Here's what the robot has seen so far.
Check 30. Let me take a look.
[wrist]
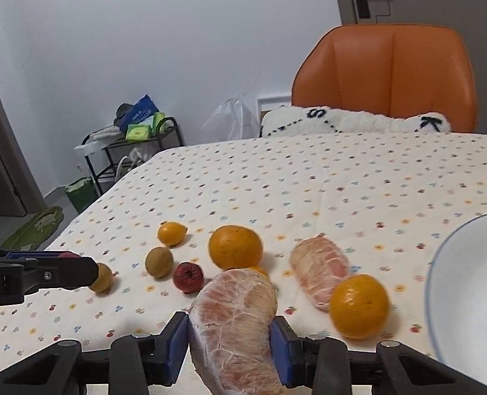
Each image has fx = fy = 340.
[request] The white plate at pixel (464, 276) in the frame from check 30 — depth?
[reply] 0.19 m
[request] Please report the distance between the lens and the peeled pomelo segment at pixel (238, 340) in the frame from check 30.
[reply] 0.12 m
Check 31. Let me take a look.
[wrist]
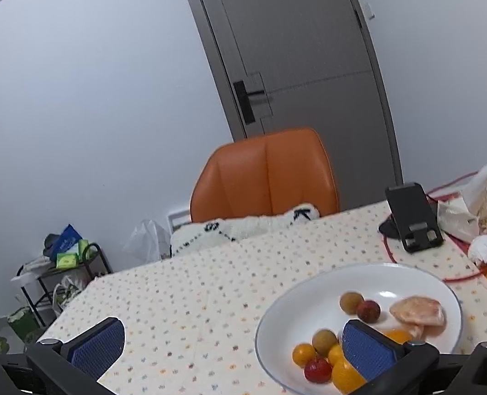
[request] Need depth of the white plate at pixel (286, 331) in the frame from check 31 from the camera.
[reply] 0.35 m
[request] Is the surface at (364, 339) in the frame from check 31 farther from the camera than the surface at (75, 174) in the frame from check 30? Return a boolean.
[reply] false
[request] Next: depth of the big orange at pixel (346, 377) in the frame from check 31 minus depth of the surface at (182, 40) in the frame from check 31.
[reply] -1.48 m
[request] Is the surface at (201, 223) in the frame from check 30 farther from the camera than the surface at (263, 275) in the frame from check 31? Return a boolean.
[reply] false
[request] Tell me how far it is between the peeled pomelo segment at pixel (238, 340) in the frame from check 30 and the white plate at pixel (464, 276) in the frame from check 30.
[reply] 0.17 m
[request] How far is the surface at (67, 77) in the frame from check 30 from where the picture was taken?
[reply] 2.04 m
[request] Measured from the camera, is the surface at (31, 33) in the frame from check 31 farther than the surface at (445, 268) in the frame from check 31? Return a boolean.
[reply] true
